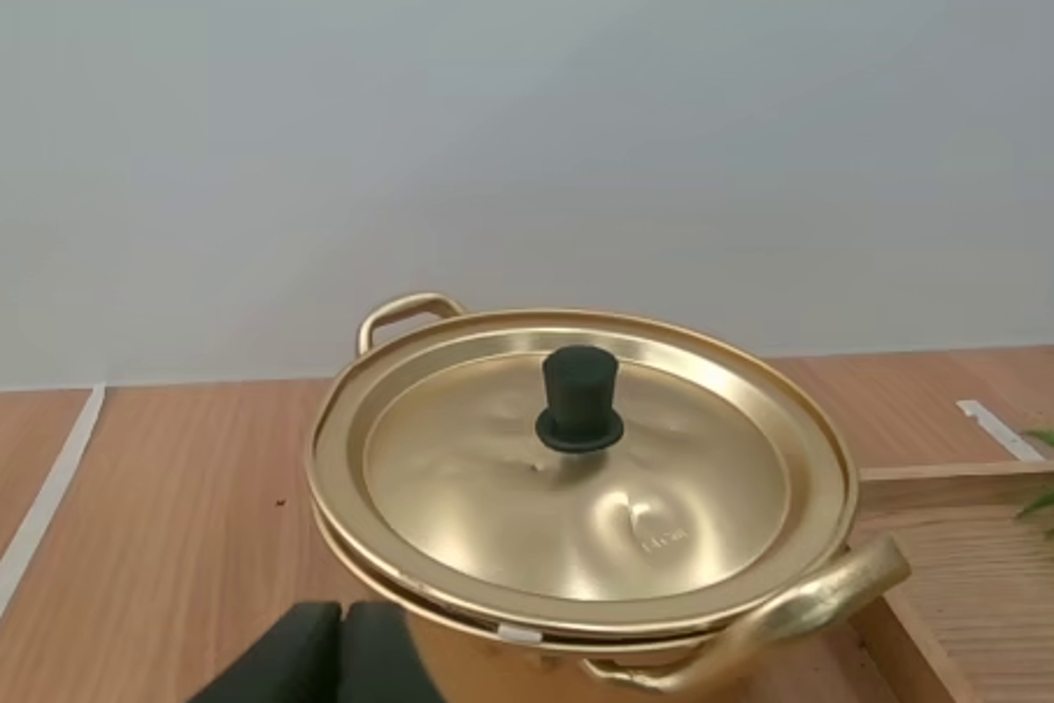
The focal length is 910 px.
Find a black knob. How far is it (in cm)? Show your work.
Location: (580, 422)
Endpoints: (579, 345), (579, 452)
Size in pixels = 452 - 345 = 107 px
Actual size: about 3.3 cm
Distance = focal length * actual size / size in pixels = 910 * 3.3 / 107 = 28.1 cm
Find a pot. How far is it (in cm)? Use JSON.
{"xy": [601, 503], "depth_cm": 26.2}
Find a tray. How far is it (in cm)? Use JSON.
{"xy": [1024, 662], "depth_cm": 29.4}
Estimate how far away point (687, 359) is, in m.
0.335
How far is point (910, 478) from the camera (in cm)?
36.1
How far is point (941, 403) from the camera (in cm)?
45.9
